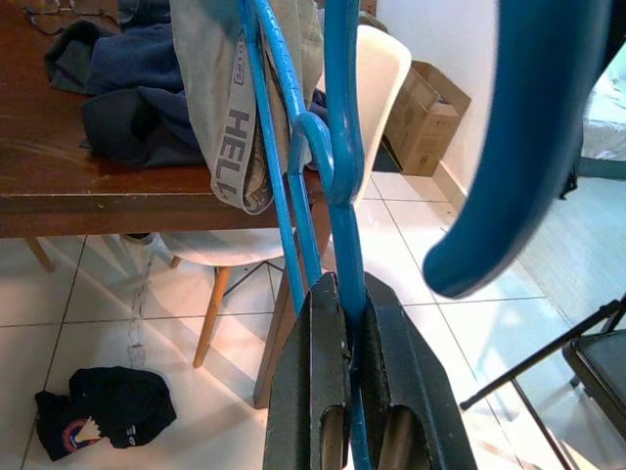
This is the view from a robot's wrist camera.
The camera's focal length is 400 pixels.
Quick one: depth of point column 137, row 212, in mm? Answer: ~426 millimeters
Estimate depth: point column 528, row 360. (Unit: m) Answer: ~0.858 meters
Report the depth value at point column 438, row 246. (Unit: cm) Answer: ~5.9 centimeters
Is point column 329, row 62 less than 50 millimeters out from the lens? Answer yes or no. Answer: no
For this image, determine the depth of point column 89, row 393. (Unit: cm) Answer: ~83.0 centimeters
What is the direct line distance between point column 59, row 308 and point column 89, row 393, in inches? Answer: ~10.3 inches
